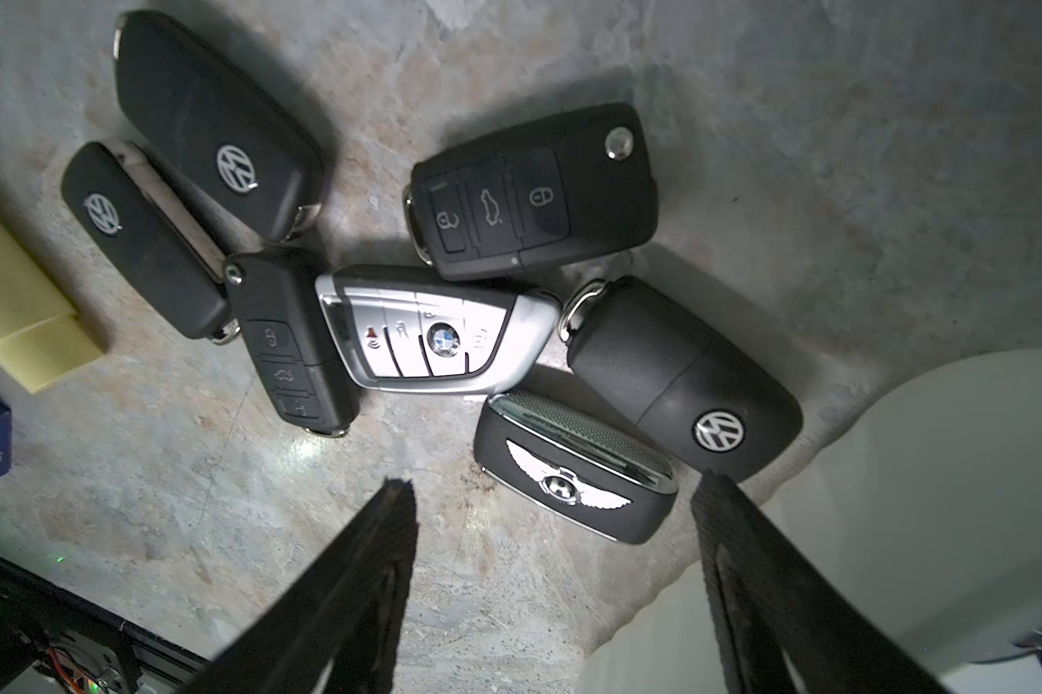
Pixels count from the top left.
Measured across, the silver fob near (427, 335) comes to 35 mm.
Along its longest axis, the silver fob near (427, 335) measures 71 mm.
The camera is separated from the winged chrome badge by 130 mm.
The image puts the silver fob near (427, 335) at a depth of 124 mm.
